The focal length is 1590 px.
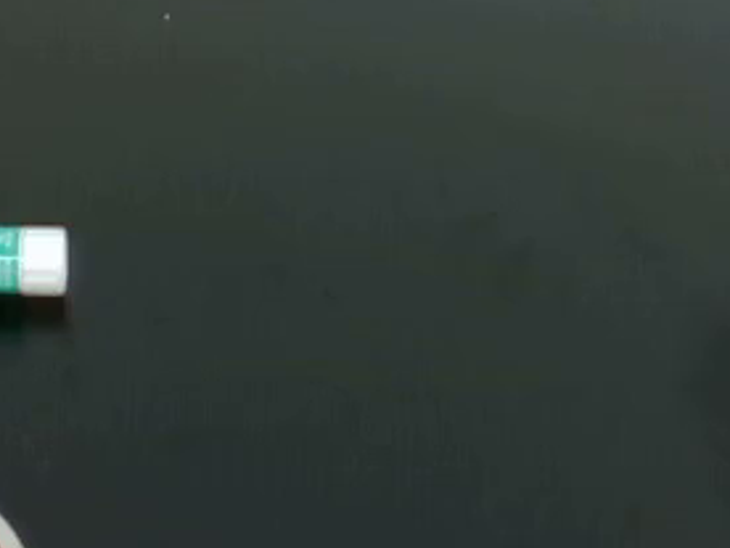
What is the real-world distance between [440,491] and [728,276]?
0.14 m

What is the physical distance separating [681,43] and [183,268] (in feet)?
0.80

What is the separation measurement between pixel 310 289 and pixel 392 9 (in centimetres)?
17.2

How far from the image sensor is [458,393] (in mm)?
467

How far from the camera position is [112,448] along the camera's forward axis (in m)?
0.43

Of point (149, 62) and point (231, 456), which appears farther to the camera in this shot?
point (149, 62)

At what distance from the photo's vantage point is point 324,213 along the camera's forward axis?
1.721ft

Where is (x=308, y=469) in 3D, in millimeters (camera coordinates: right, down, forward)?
(-16, 54, 437)

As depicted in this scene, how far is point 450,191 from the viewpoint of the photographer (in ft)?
1.78

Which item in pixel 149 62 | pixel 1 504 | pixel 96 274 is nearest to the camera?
pixel 1 504

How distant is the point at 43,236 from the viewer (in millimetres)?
474

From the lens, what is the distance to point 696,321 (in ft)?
1.66

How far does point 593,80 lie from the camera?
0.60 m

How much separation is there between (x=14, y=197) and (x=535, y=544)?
204 mm

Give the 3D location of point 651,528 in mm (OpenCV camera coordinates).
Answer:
(78, 69, 437)

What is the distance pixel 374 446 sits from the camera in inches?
17.60

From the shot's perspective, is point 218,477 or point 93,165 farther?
point 93,165

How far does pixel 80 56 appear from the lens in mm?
576

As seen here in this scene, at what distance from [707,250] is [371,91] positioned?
0.441 feet

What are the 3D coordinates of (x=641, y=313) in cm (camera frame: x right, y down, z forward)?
(8.7, 1.3, 50.5)

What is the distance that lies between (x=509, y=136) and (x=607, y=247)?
64 millimetres

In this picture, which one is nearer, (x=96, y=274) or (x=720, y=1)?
(x=96, y=274)

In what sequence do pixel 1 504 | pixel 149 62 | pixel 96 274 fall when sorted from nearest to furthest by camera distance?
pixel 1 504 < pixel 96 274 < pixel 149 62
